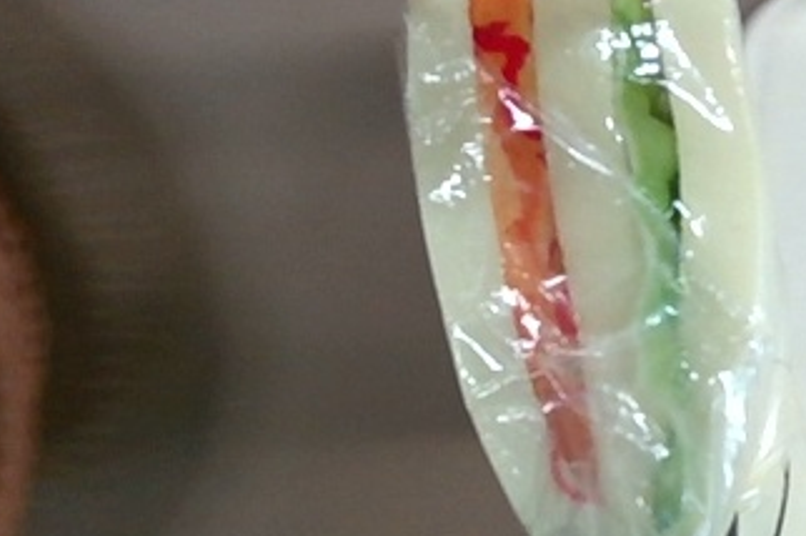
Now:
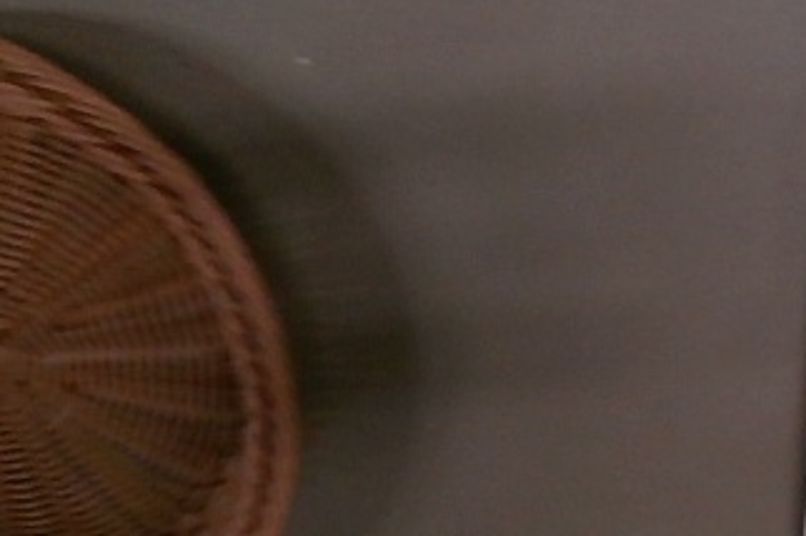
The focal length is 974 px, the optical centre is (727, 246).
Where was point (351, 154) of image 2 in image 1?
[132, 67]
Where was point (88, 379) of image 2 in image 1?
out of view
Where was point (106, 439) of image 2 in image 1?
out of view
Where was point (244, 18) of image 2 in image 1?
out of view
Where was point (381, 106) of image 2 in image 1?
[169, 10]
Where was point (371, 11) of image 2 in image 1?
out of view
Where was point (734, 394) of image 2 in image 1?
hidden
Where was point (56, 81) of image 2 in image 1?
out of view
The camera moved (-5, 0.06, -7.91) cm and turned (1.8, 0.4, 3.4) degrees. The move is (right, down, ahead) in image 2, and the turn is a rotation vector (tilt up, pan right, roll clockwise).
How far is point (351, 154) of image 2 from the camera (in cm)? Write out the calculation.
In image 1: (132, 67)
Lens distortion: small
Corrected for the turn = (132, 67) rotated by (-1.8, -0.4, -3.4) degrees = (117, 133)
Shift in x = 117 - 351 = -234 px
Pixels from centre = 117 - 727 = -610 px
Depth = (focal length * move right - pixels from centre * move ahead) / shift = (974 * (-5) - (-610) * (-7.91)) / (-234) = (-4870 - 4825.1) / (-234) = -9695.1 / (-234) = 41.4 cm
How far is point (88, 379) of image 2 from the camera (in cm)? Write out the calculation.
In image 1: out of view, so can't triangulate
Depth by eye: about 41.4 cm
